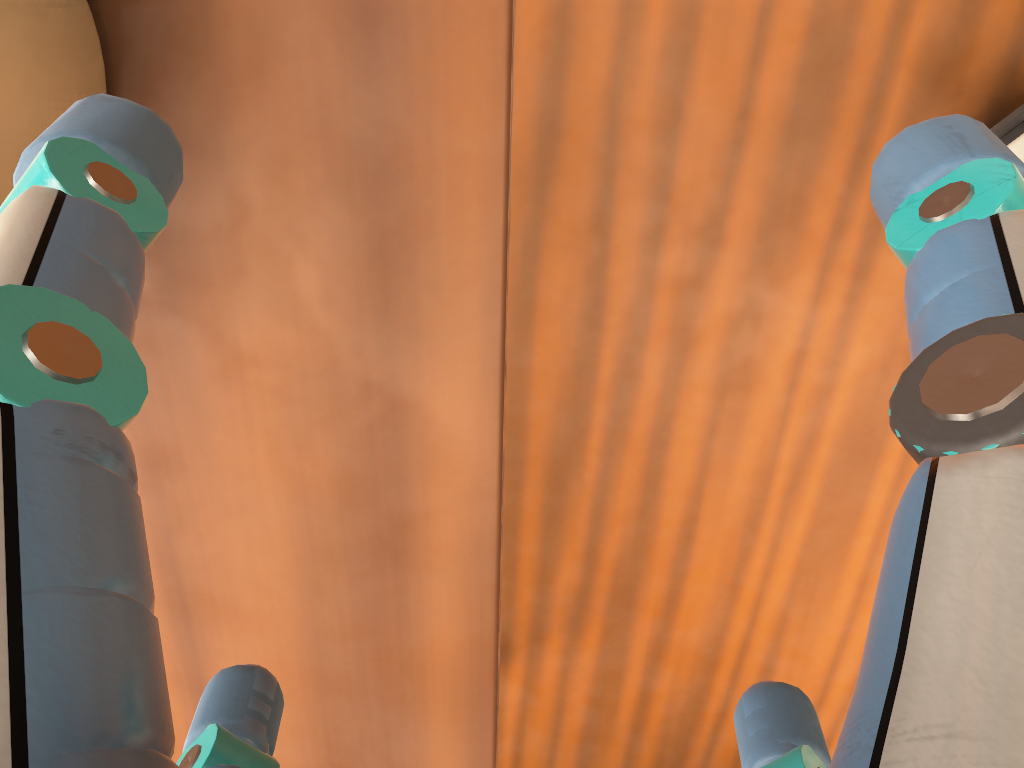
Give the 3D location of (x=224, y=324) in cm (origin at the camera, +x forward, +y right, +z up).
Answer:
(20.5, -7.8, 1.6)

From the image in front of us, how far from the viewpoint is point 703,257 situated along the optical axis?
2.203ft

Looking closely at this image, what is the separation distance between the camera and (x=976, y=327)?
6.4 centimetres

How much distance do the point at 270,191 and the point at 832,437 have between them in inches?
27.33

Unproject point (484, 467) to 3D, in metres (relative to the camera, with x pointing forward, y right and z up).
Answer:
(0.226, -0.008, -0.025)

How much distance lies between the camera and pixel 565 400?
0.74 meters

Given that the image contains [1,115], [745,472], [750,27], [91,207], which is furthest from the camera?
[745,472]

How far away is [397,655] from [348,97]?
0.604 feet

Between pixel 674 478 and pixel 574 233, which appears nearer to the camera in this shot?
pixel 574 233

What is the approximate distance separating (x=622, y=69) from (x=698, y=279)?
193 millimetres

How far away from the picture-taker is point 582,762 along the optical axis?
1.01 m

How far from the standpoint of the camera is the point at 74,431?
5.7cm

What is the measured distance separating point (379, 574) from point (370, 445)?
0.05 meters

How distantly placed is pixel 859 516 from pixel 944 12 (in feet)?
1.58

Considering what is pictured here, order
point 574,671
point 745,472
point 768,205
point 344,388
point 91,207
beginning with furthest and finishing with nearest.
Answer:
point 574,671 → point 745,472 → point 768,205 → point 344,388 → point 91,207

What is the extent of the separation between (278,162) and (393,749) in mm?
221

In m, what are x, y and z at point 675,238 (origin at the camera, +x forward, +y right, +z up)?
(0.664, 0.143, 0.127)

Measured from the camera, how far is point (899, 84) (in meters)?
0.60

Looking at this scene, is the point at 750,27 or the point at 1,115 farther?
the point at 750,27

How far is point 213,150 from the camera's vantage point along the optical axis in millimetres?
183

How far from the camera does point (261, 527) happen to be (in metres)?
0.24

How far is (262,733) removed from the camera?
5.37 inches
